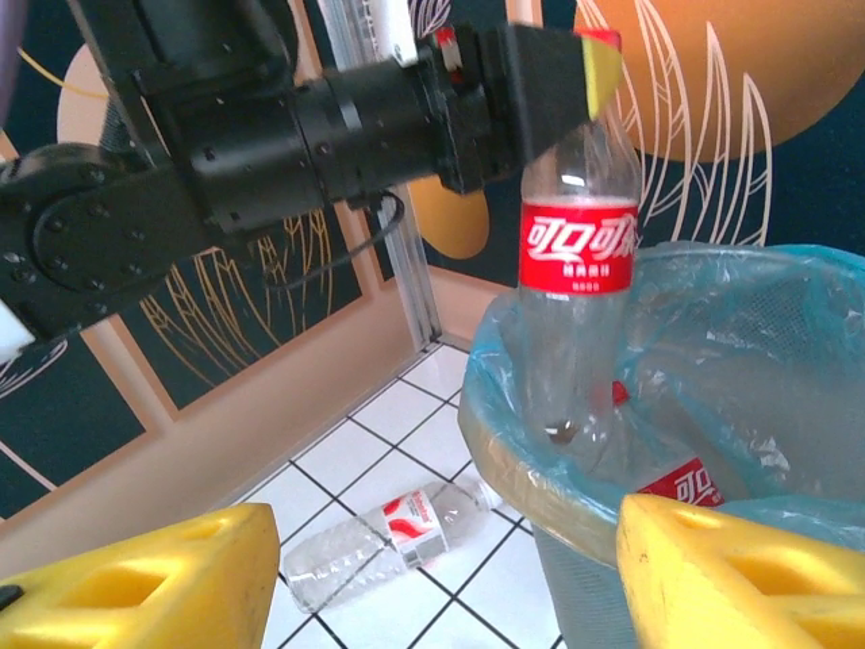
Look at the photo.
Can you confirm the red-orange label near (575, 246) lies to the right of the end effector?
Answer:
Yes
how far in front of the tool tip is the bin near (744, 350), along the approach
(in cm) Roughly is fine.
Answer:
About 30 centimetres
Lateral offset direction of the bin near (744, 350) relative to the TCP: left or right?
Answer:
Right
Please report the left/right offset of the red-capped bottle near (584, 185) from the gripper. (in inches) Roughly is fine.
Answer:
Right by 3 inches
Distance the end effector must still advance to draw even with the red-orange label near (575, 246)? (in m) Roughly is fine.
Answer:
About 0.18 metres
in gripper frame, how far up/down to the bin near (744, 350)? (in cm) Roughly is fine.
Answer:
Down by 13 centimetres
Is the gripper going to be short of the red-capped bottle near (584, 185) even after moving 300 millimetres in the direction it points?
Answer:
No
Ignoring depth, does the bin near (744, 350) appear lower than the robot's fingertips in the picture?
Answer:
No
